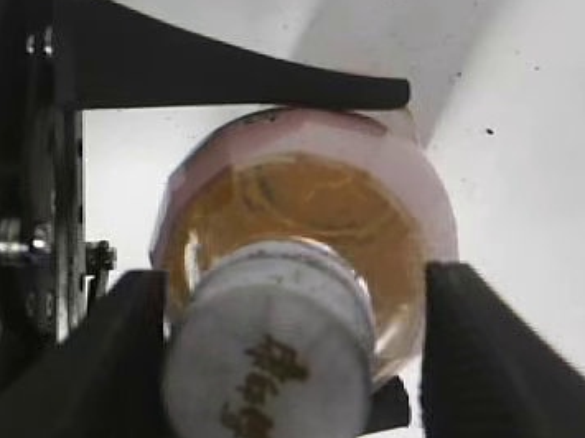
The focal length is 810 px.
1. Tell me the distance from the viewpoint to the cap located at (271, 364). (in cm)
10.8 cm, roughly.
2. Which is closer: the surface at (127, 55), the surface at (534, 73)?
Closer: the surface at (127, 55)
3. With the surface at (182, 326) as zero, what's the depth of the surface at (241, 69)? (in cm)
4.8 cm farther.
4. Which is closer: the surface at (516, 290), the surface at (157, 315)?
The surface at (157, 315) is the nearer one.
5. Would you say the surface at (292, 372) sits under 30 cm away from the camera?
Yes
6. Let me check the distance from the surface at (157, 315) to the cap located at (271, 364). (in cm)
Around 1.6 cm, point to point.
